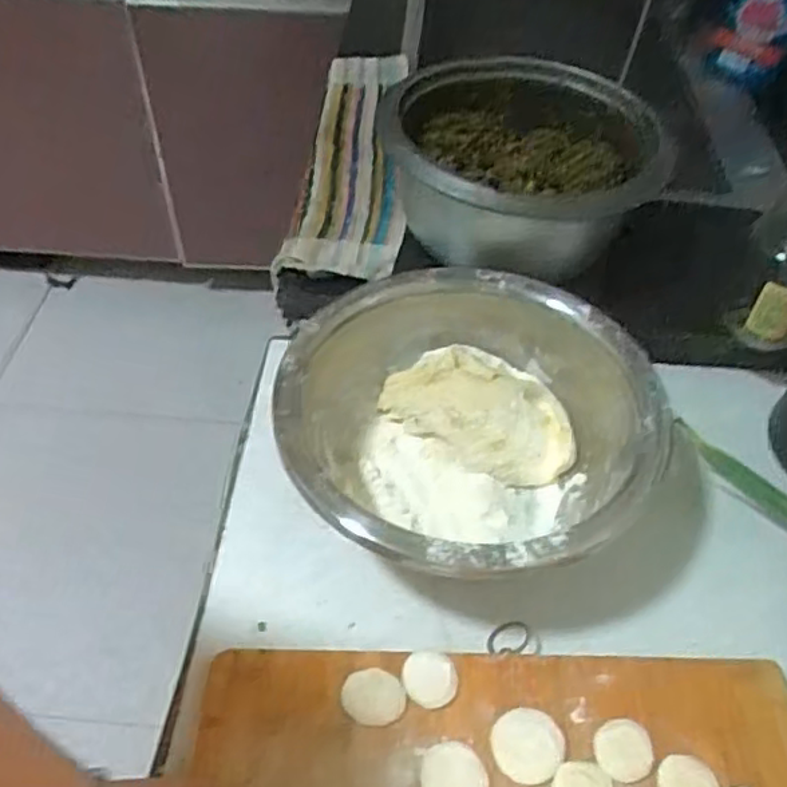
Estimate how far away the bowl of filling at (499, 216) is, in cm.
70.5
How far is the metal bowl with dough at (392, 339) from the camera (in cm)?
58.0
